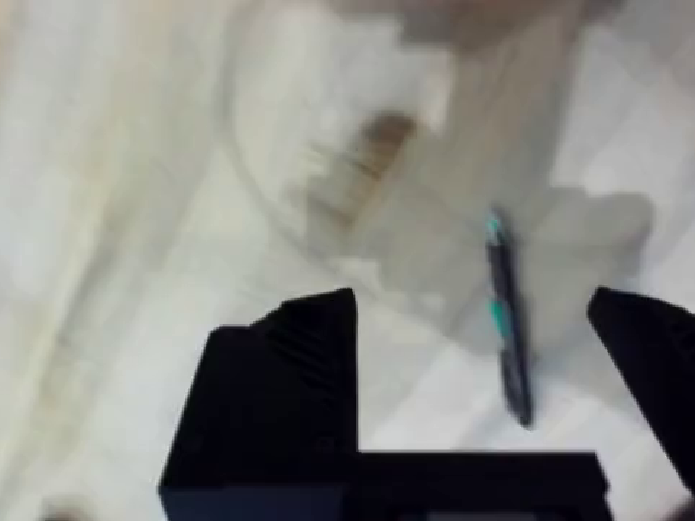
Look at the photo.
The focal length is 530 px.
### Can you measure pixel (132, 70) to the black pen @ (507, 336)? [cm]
~26.5 cm

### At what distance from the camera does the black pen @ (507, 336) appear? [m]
I'd estimate 0.316 m.

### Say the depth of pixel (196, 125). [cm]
I'd say 30.2 cm.

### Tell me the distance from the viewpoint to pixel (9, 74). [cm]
The camera is 30.9 cm from pixel (9, 74).

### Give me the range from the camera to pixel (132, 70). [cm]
Pixel (132, 70) sits about 29.7 cm away.

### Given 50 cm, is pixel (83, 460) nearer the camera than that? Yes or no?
yes

